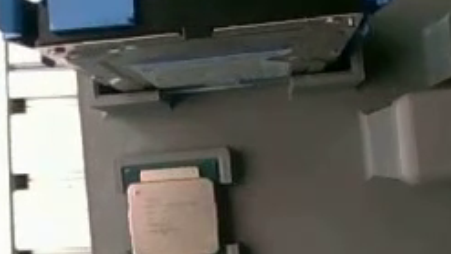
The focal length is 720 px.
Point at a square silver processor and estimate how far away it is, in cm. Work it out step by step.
Location: (174, 211)
Edges: (128, 219), (216, 219)
Size in pixels = 216 - 128 = 88 px
Physical size: about 4.3 cm
Distance = focal length * physical size / size in pixels = 720 * 4.3 / 88 = 35.2 cm
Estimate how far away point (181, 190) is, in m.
0.350
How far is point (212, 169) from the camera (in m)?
0.353
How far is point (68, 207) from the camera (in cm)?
37.5
